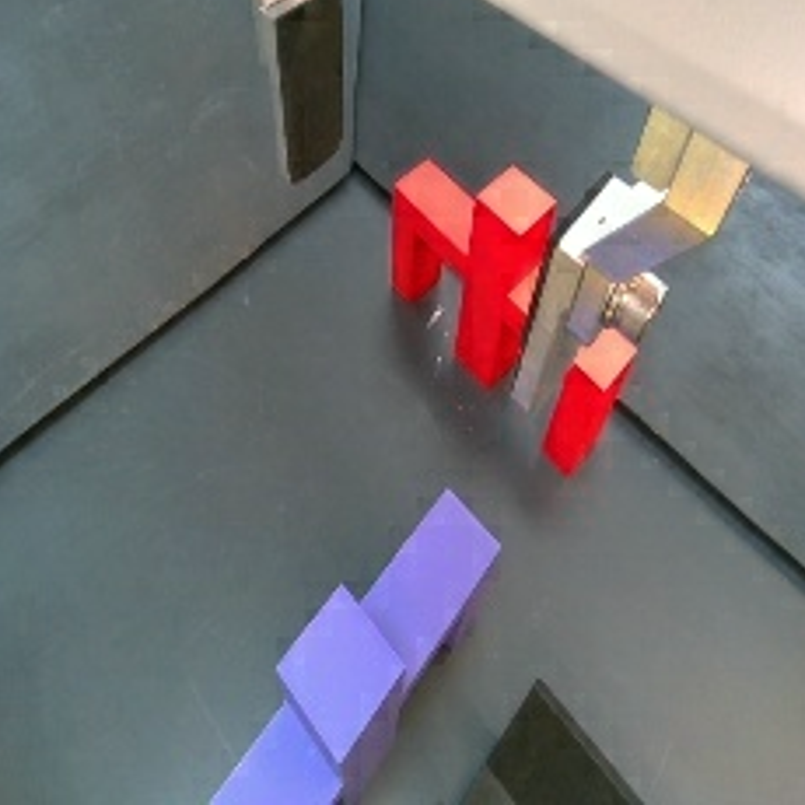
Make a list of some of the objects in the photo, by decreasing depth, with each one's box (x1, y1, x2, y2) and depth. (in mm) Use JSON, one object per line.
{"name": "red block", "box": [392, 161, 472, 301], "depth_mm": 325}
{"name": "red block", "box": [455, 168, 556, 385], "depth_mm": 275}
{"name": "red block", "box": [542, 329, 637, 476], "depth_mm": 272}
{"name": "purple block", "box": [360, 490, 500, 696], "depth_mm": 220}
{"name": "purple block", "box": [276, 588, 406, 802], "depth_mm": 175}

